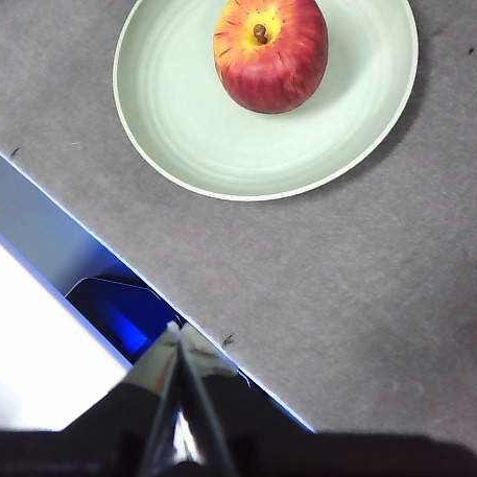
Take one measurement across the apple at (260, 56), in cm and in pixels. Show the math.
Real size ≈ 6.6 cm
Opposite edges: (214, 56), (327, 56)
Apparent size = 327 − 214 = 113 px
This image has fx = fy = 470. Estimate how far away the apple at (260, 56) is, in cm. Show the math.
Depth = focal length × real size / apparent size = 470 × 6.6 / 113 = 27.5 cm
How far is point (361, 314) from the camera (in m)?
0.295
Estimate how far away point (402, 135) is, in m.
0.312
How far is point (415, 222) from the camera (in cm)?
29.9
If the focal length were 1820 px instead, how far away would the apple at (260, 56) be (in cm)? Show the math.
Depth = focal length × real size / apparent size = 1820 × 6.6 / 113 = 106.3 cm
